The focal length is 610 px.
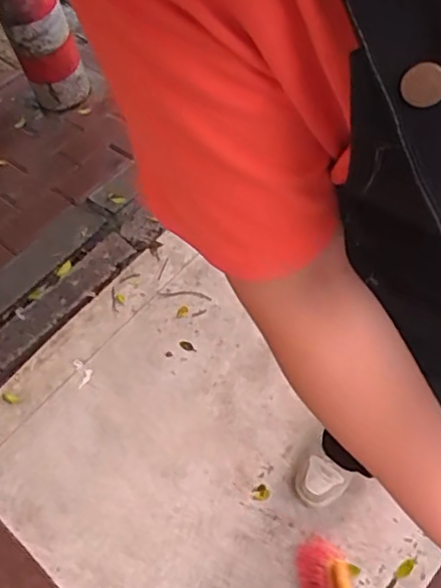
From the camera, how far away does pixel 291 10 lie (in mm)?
210

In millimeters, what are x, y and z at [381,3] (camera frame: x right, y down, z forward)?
(51, -92, 193)

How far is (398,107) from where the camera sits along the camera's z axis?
20.9cm

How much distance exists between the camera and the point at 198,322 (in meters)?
1.31

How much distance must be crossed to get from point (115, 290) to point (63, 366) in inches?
7.74

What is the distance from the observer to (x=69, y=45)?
1513 millimetres

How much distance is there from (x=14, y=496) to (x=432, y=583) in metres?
0.76

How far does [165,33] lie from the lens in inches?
8.60

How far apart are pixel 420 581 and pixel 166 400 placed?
55.4 centimetres

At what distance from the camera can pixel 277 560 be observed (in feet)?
3.59

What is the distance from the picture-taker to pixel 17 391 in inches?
49.41

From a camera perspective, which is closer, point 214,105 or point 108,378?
point 214,105

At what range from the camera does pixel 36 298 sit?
1.31 meters

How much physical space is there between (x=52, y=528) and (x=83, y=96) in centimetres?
106.8

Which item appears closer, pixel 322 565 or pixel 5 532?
pixel 322 565

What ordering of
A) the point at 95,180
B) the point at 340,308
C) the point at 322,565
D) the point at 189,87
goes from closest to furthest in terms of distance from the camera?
the point at 189,87
the point at 340,308
the point at 322,565
the point at 95,180

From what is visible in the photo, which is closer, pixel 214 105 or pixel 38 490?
pixel 214 105

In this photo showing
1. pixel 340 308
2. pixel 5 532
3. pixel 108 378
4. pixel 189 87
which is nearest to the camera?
pixel 189 87

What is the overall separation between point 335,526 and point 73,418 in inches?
21.31

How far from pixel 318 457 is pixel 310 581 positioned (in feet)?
0.67

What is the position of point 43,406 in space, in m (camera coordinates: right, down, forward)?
(-0.360, 0.230, 1.252)

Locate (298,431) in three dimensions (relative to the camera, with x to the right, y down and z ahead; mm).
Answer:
(151, 267, 1192)

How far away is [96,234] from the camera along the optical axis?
1.40 metres
